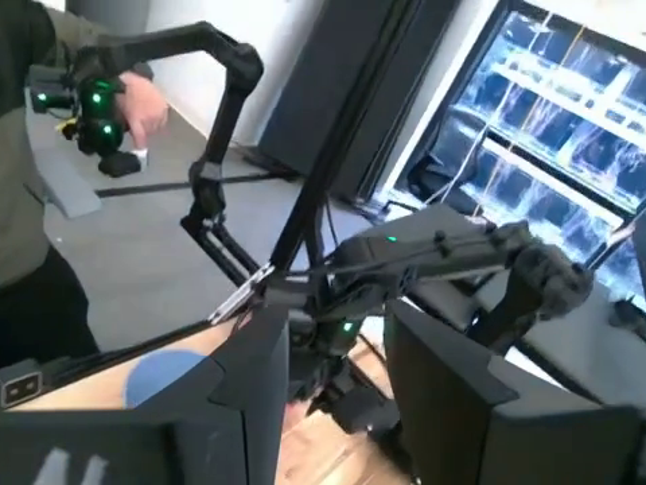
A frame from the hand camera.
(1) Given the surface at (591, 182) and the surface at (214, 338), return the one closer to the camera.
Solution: surface at (214, 338)
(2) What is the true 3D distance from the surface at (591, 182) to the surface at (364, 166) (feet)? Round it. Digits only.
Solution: 5
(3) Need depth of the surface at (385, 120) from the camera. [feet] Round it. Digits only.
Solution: 11
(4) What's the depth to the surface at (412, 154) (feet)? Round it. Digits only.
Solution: 11
